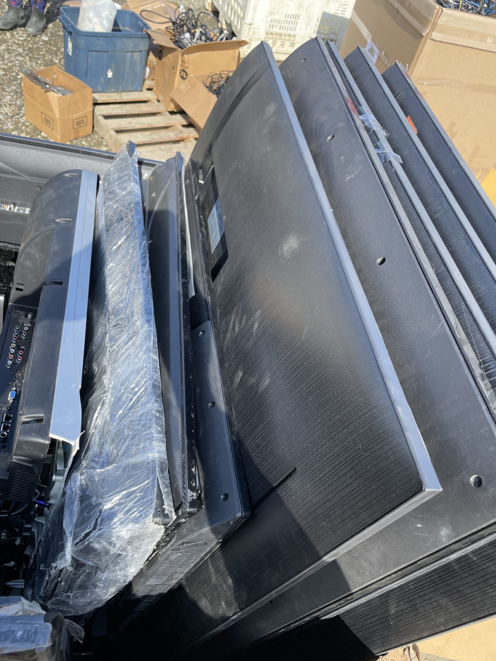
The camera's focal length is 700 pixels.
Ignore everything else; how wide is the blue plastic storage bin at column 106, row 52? Somewhere near 0.43m.
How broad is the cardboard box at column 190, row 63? Looks like 0.46m.
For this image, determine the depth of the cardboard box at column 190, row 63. About 3.29m from the camera.
